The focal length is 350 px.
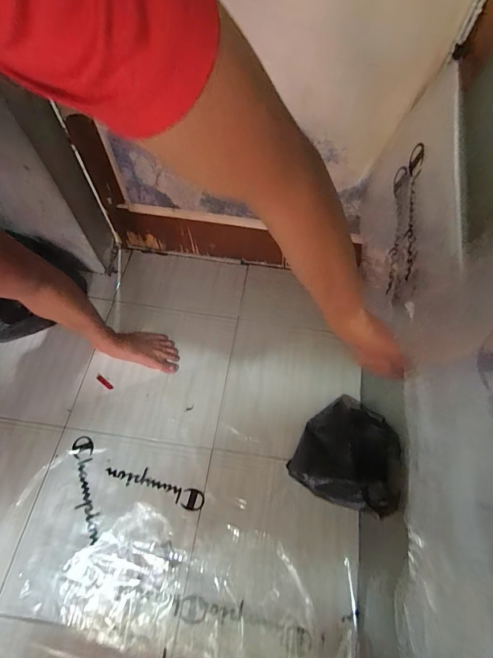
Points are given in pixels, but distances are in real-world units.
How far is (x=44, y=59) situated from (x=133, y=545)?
0.92m

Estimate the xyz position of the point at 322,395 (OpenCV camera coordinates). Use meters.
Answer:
(0.211, 0.185, 0.944)

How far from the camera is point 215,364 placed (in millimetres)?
1018

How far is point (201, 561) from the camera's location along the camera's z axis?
0.79 m

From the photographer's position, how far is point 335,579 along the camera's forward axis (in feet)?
2.48

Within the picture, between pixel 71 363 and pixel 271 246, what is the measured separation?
0.68 meters

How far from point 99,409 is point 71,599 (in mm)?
410

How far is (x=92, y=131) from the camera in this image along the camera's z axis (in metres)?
0.84

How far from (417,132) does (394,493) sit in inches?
26.63

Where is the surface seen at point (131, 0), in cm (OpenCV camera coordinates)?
(-4.2, -12.3, 13.4)

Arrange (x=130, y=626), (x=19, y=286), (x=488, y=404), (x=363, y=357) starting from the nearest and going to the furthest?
1. (x=488, y=404)
2. (x=363, y=357)
3. (x=19, y=286)
4. (x=130, y=626)

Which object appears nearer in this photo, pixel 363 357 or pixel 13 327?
pixel 363 357

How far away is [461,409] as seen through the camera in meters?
0.37

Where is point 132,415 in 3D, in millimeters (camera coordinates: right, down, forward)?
(-301, 232, 947)

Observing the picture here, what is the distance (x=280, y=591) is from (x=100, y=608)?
38.4 centimetres

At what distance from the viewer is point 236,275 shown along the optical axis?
3.789 ft

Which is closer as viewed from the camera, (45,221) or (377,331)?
(377,331)

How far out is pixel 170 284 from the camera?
1.15 m

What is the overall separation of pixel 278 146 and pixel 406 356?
345mm

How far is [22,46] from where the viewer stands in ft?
0.47

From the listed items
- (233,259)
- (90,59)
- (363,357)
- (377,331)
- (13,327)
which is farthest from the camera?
(233,259)

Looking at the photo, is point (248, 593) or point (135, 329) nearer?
point (248, 593)

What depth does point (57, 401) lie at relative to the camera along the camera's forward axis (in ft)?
3.17
